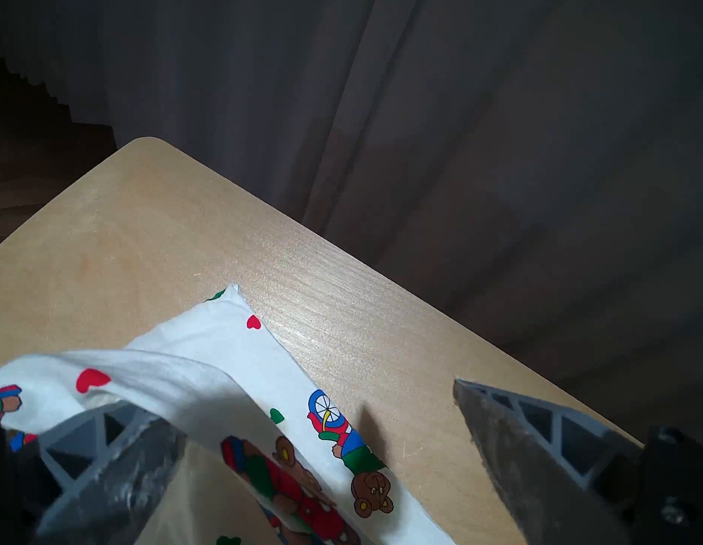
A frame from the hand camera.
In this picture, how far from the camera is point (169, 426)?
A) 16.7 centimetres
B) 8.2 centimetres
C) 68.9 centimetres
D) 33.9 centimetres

B

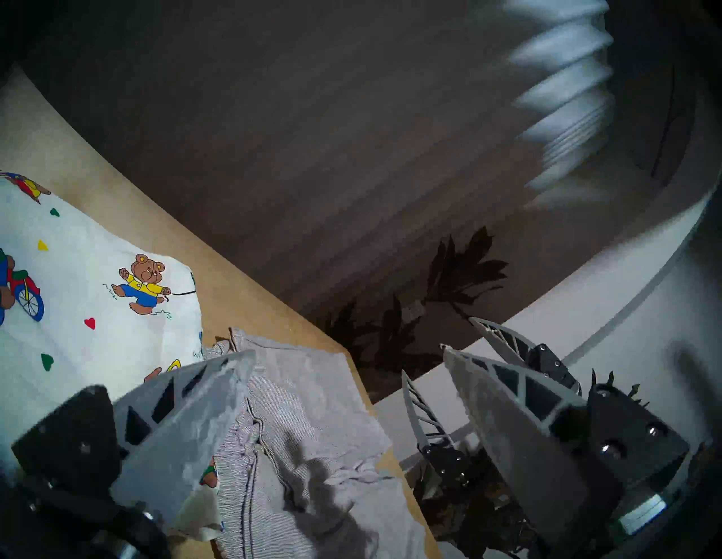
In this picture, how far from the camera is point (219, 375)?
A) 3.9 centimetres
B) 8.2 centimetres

B

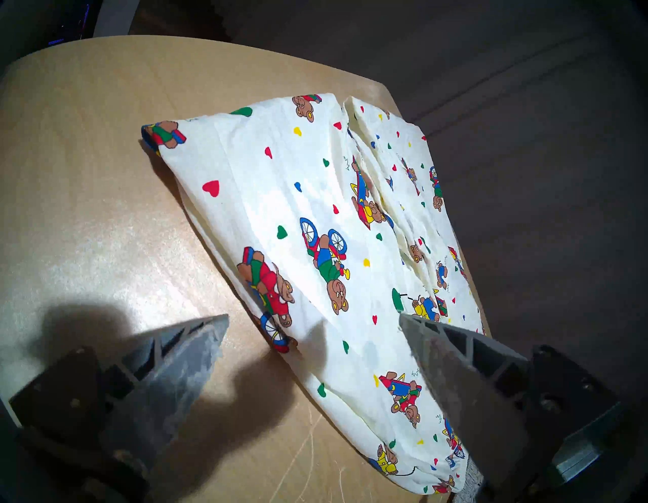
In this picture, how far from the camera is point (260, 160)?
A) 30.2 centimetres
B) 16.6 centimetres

B

